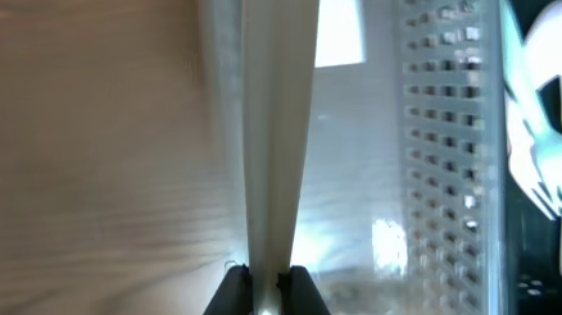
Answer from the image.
pixel (22, 213) observed depth ... 0.267 metres
pixel (343, 247) depth estimate ... 0.291 metres
depth of pixel (315, 202) ... 0.283 metres
pixel (217, 154) camera depth ... 0.273 metres
